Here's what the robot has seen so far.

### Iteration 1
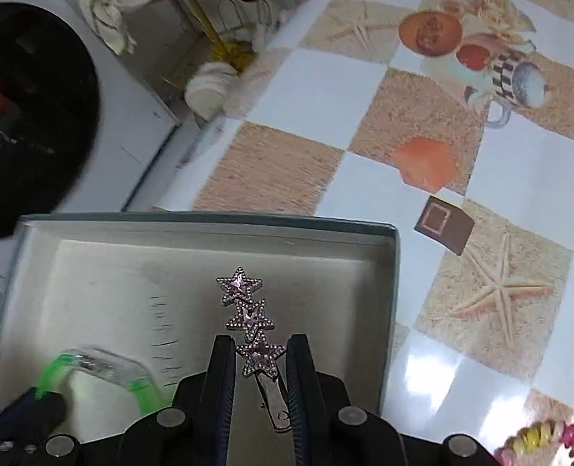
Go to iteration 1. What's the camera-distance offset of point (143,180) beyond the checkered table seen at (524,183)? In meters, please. ~0.827 m
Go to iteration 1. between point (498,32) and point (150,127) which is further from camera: Point (150,127)

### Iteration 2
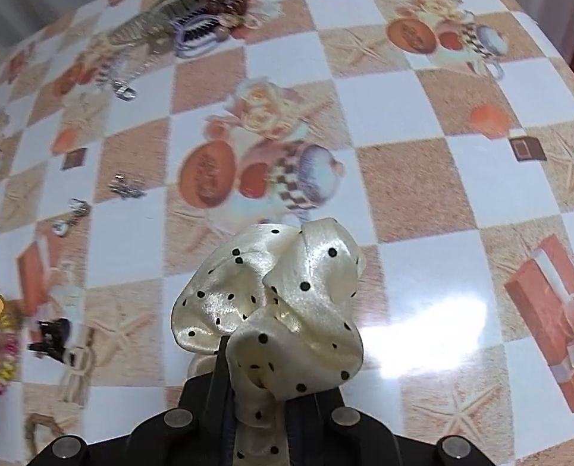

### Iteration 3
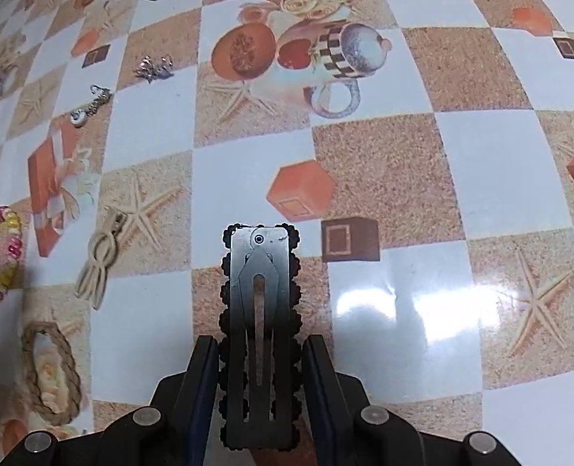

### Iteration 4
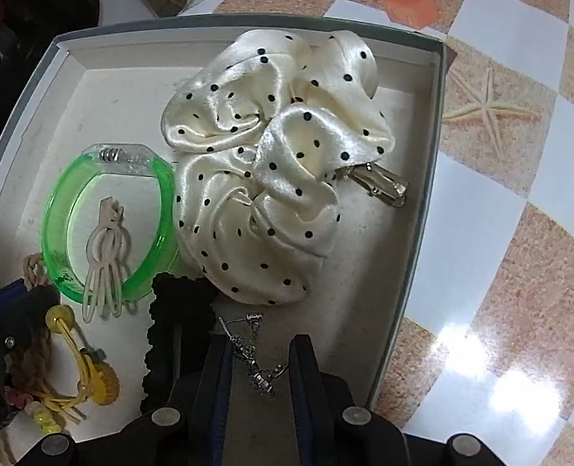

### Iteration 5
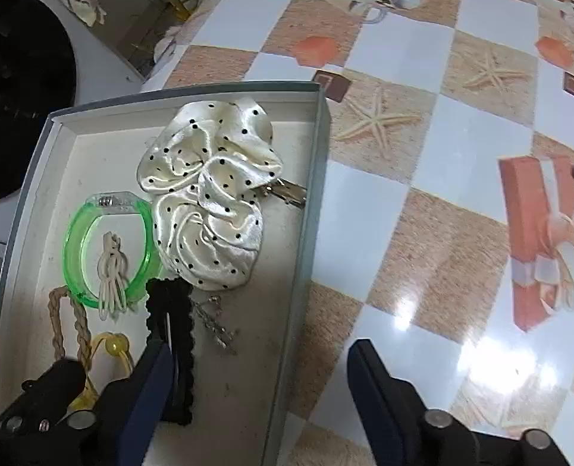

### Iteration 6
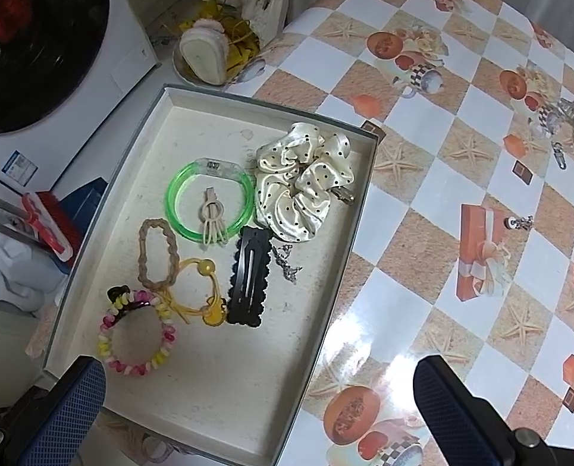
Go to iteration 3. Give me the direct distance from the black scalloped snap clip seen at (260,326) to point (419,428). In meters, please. ~0.081 m
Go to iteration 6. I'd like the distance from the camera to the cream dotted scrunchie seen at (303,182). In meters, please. ~0.288 m
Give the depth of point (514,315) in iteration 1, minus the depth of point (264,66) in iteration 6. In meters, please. -0.241 m
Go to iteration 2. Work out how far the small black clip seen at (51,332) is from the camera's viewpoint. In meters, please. ~0.199 m
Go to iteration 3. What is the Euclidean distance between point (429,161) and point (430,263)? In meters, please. ~0.049 m
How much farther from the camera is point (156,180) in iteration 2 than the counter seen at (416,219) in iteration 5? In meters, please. 0.062 m
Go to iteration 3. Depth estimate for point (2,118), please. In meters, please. ~0.257 m
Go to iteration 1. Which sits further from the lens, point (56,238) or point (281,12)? Point (281,12)
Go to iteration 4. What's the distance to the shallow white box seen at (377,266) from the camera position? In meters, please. ~0.131 m
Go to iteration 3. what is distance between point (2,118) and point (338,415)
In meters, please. ~0.367 m
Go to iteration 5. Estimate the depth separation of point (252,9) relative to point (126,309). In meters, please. ~0.056 m
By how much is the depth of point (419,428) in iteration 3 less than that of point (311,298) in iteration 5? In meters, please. 0.056 m
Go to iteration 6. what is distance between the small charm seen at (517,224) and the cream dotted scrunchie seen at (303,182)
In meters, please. ~0.226 m
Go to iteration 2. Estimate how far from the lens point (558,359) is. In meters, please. ~0.155 m
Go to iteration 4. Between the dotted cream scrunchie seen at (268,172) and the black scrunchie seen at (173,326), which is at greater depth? The black scrunchie
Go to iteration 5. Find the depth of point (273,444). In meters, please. ~0.148 m
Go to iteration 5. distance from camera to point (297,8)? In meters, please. ~0.244 m
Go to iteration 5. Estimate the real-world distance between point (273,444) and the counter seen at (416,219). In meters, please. ~0.132 m
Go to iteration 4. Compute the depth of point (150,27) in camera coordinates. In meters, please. ~0.150 m
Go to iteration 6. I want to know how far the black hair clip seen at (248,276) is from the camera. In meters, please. ~0.295 m
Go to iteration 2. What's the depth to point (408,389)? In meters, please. ~0.168 m
